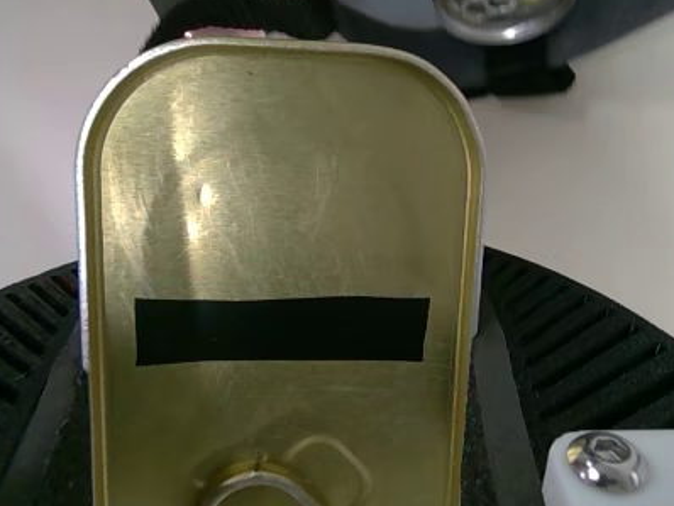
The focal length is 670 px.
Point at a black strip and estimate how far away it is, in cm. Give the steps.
Pixel: (281, 330)
Edge pixels: (136, 332), (426, 329)
Span in the image = sqrt((426 - 136)^2 + (332 - 329)^2) = 290 px
True span ≈ 4.0 cm
Depth = focal length * true span / span in the image = 670 * 4.0 / 290 = 9.2 cm
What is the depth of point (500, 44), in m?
0.280
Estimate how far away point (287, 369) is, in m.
0.094
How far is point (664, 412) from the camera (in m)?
0.075
